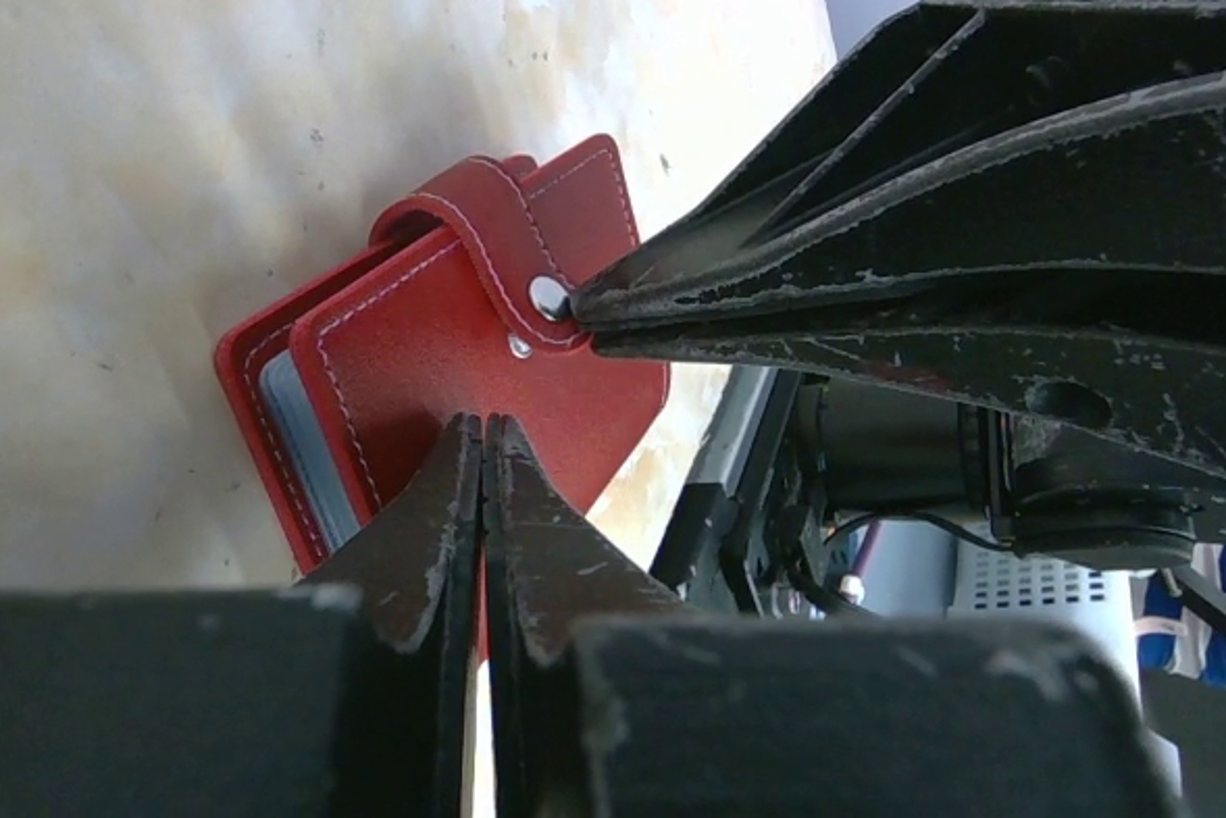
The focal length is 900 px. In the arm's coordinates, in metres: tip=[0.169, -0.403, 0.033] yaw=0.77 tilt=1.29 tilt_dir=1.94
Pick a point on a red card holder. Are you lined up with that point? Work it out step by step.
Red card holder: pixel (419, 340)
Going straight down, the gripper lands at: (481, 435)
Error right in the picture ≈ -0.013 m
Error up in the picture ≈ 0.014 m
Picture right, in the arm's axes = (cos(yaw), sin(yaw)) = (cos(0.77), sin(0.77)) = (0.718, 0.696)
Picture up, in the arm's axes = (-sin(yaw), cos(yaw)) = (-0.696, 0.718)
Move = error right × picture right + error up × picture up = -0.013 × (0.718, 0.696) + 0.014 × (-0.696, 0.718) = (-0.019, 0.001) m
Target = tip + move = (0.169, -0.403) + (-0.019, 0.001) = (0.150, -0.402) m
Length of the move = √((-0.019)² + 0.001²) = 0.019 m
Lined up (within 0.02 m)? 0.019 < 0.02, so yes
